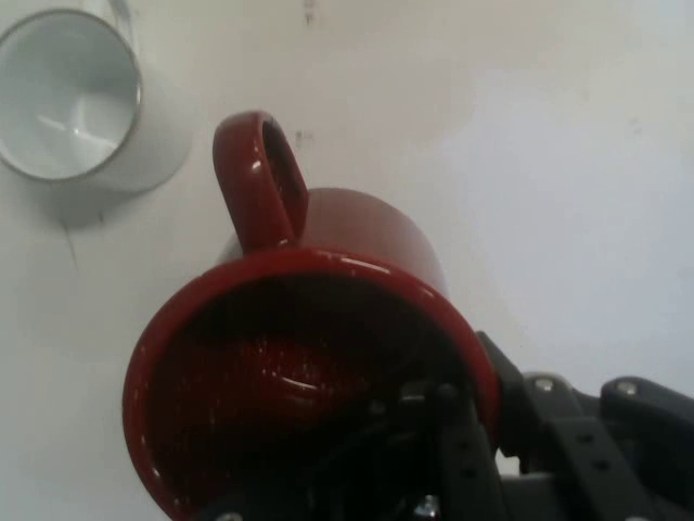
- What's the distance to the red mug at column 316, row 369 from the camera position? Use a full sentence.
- The camera's distance to the red mug at column 316, row 369 comes out to 21.1 centimeters.
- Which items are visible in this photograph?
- A red mug, a white mug and part of a black gripper are visible above a pale surface.
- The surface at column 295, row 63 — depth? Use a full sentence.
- The distance between the lens and the surface at column 295, row 63 is 38.9 centimeters.
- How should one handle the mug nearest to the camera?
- It should be grasped securely by the handle or rim and set down gently to avoid chipping it.
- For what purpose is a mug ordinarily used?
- It is ordinarily used for drinking beverages such as coffee or tea.
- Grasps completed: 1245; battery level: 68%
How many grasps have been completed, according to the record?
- 1245 grasps
